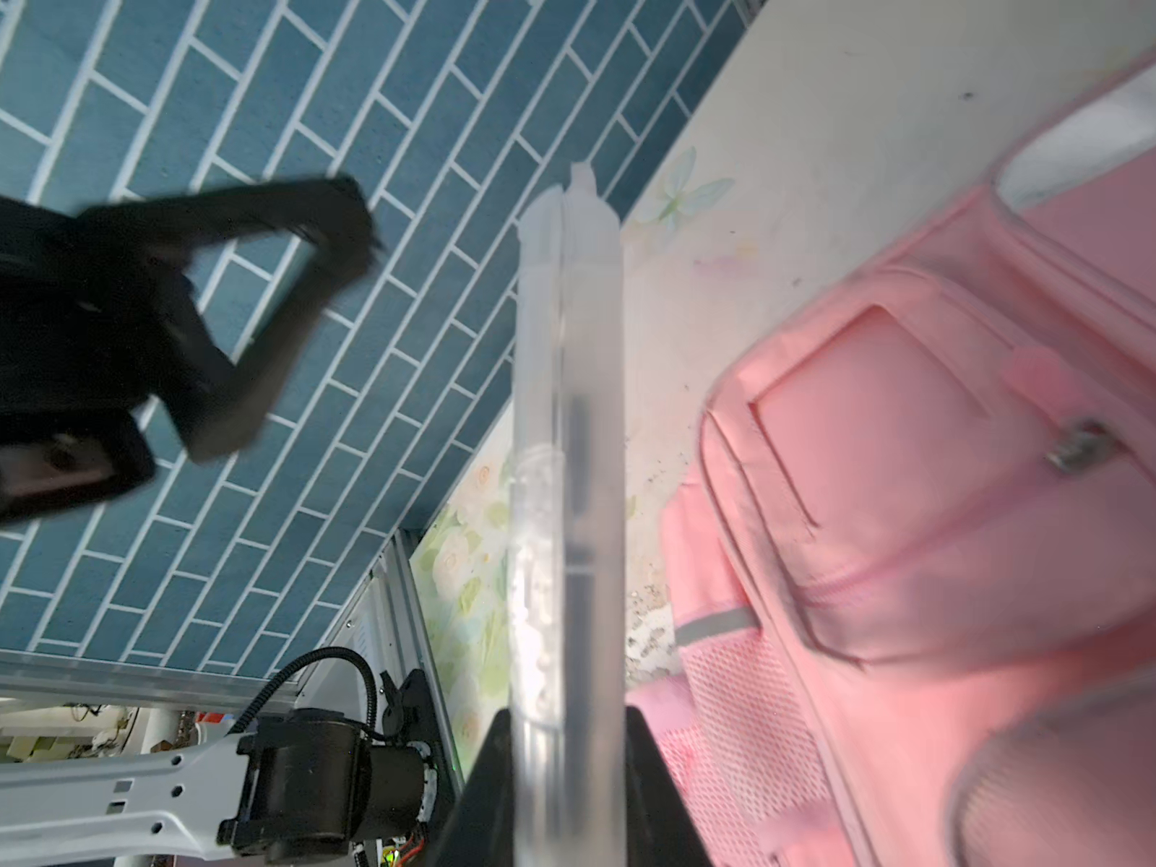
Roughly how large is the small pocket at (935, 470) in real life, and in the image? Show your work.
Physical size ≈ 15.2 cm
Opposite edges: (825, 305), (1053, 646)
Size in the image = √((1053 - 825)² + (646 - 305)²) = 410 px
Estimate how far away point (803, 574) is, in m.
0.19
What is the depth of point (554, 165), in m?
0.54
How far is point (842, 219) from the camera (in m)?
0.34
